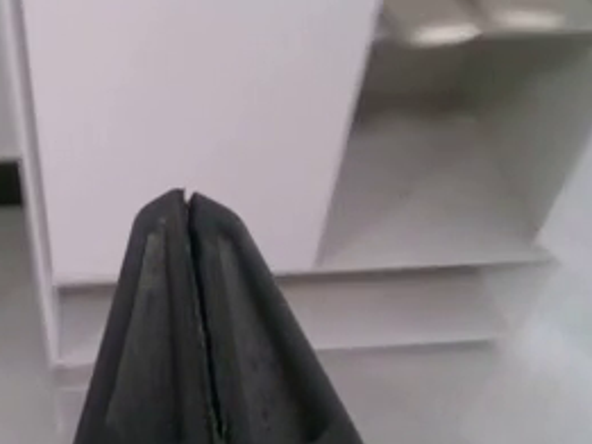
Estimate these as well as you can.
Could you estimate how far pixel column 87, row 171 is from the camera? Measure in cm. Looks like 53.2cm.
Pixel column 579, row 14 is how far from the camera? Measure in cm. I'd estimate 62.0cm.
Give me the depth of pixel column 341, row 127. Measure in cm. Roughly 55.5cm from the viewpoint.
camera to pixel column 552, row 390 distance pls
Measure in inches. It's 30.4in away.
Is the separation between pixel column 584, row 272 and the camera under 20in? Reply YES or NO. NO
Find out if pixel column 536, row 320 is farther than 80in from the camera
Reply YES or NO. NO
